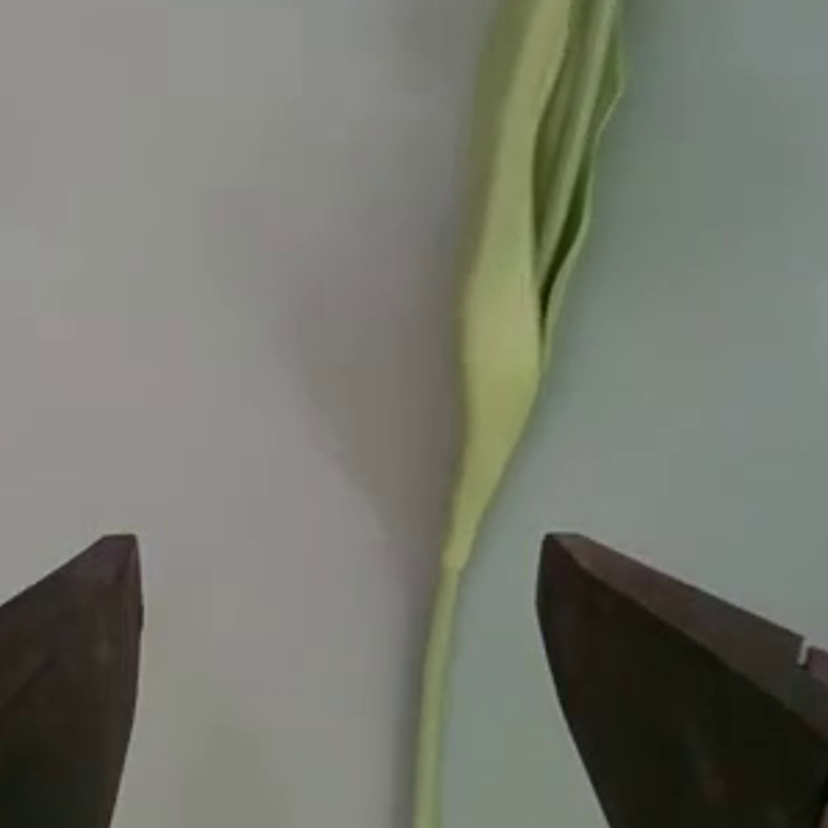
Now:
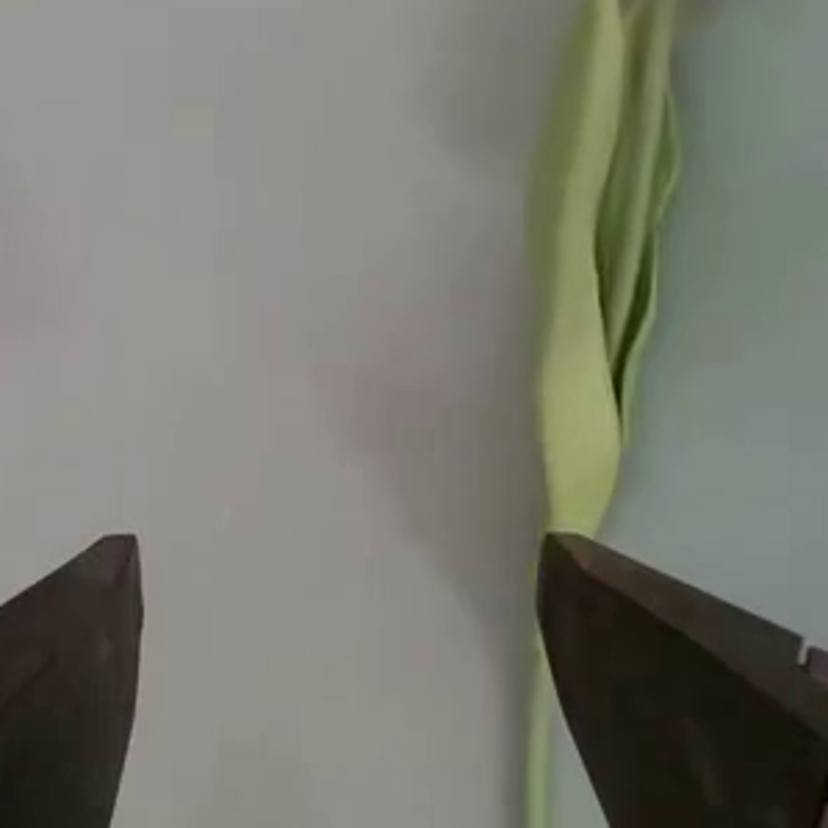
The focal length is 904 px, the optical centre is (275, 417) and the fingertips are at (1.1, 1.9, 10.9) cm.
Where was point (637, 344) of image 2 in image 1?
[566, 268]
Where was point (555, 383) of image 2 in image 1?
[480, 298]
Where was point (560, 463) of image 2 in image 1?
[480, 389]
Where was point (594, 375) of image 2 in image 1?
[521, 289]
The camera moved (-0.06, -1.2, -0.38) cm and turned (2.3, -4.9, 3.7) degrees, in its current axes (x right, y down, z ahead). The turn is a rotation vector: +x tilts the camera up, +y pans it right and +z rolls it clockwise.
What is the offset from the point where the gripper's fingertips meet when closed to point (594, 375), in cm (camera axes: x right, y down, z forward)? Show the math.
Same point in image 1: (521, 289)
Lens distortion: small
Corrected for the turn = (521, 289) rotated by (-2.3, 4.9, -3.7) degrees = (597, 304)
Parallax in y = 304 - 375 = -71 px
Pixels from centre = 304 - 417 = -113 px
Depth = (focal length · move down - pixels from centre · move ahead) / parallax = (904 · (-1.2) - (-113) · (-0.38)) / (-71) = (-1084.8 - 42.94) / (-71) = -1127.74 / (-71) = 15.9 cm
Right of the camera = (x - centre x) · depth / focal length = (594 - 275) · 15.9 / 904 = 5.6 cm
Down from the camera = (y - centre y) · depth / focal length = (375 - 417) · 15.9 / 904 = -0.7 cm
Offset = (right, down, depth) - fingertips = (5.6, -0.7, 15.9) - (1.1, 1.9, 10.9) = (4.5, -2.6, 5.0) cm
Is that point where the fingertips would close? no
